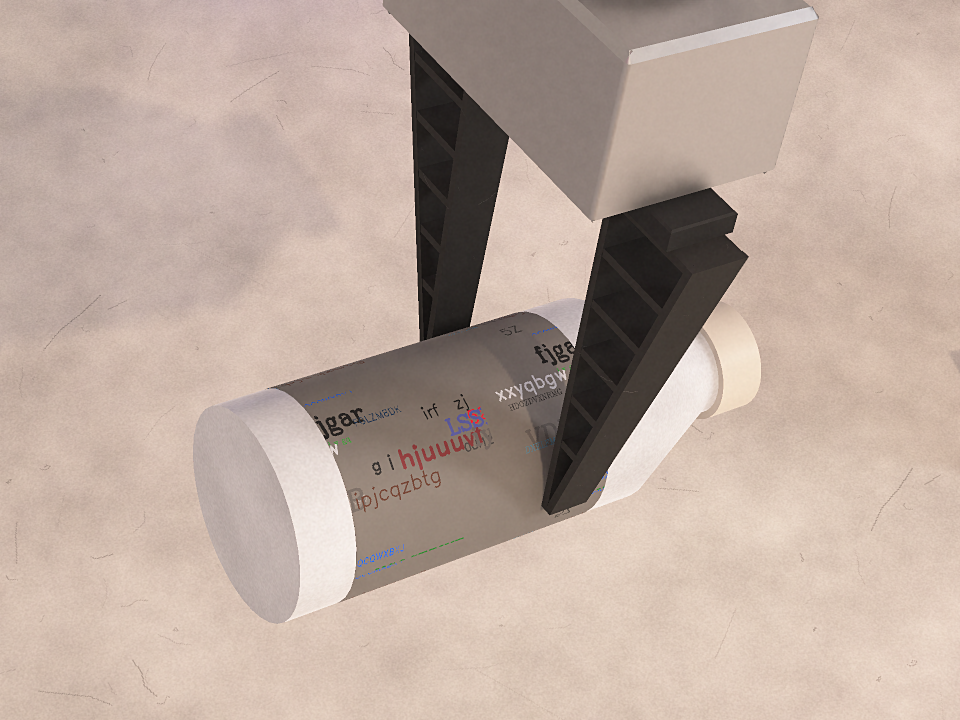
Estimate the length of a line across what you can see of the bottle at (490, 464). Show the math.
Physical size ≈ 5.4 cm
Edge pixels: (447, 333), (515, 537)
Size in the image = √((515 − 447)² + (537 − 333)²) = 215 px
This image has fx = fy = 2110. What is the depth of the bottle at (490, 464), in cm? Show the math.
Distance from the camera = focal length × physical size / size in the image = 2110 × 5.4 / 215 = 53.0 cm
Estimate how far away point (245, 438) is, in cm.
49.5
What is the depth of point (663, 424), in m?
0.539
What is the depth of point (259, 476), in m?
0.494
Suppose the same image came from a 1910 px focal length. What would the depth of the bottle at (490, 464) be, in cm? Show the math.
Distance from the camera = focal length × physical size / size in the image = 1910 × 5.4 / 215 = 48.0 cm
